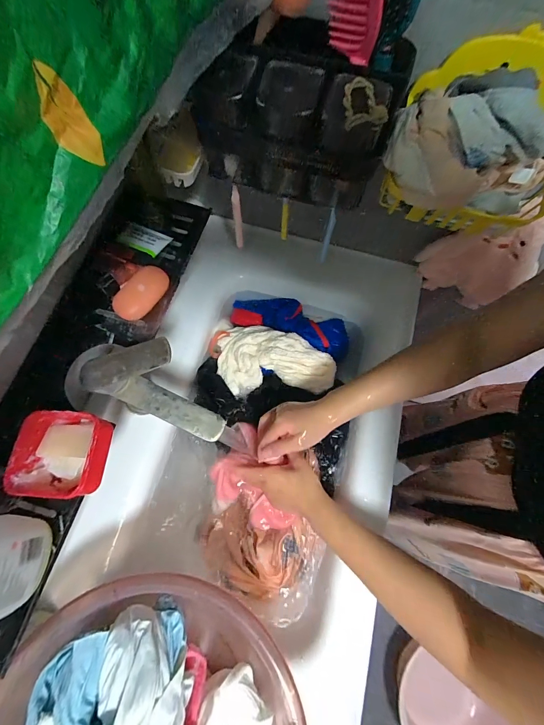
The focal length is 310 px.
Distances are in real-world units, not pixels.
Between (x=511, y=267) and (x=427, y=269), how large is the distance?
13.1 cm

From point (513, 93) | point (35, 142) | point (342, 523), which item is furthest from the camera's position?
point (342, 523)

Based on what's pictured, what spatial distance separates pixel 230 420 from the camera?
0.561 meters

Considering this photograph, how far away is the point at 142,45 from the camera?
17.8 centimetres

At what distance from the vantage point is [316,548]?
510 millimetres

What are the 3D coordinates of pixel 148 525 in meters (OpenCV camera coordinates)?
(-0.203, 0.267, 0.508)

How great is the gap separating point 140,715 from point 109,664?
5.5cm

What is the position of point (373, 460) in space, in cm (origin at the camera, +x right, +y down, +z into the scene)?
(17.3, 16.6, 52.5)

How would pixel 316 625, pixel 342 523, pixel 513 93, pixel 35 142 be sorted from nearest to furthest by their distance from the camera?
1. pixel 35 142
2. pixel 513 93
3. pixel 342 523
4. pixel 316 625

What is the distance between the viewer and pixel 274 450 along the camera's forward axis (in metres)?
0.432

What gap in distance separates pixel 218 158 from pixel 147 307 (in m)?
0.211

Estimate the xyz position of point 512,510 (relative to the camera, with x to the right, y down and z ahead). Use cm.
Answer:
(31.5, 19.5, 40.5)

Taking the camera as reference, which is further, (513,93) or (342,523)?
(342,523)

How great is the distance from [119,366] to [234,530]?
1.106 ft

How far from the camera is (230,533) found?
1.663ft

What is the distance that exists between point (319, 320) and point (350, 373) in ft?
0.432

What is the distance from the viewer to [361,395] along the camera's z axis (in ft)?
1.423

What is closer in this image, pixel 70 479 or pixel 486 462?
pixel 70 479

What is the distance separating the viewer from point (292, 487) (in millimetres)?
447

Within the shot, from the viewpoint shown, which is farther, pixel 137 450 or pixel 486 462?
pixel 137 450

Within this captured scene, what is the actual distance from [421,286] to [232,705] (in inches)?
27.83

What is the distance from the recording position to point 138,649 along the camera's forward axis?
338mm

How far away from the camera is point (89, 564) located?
46.6 centimetres
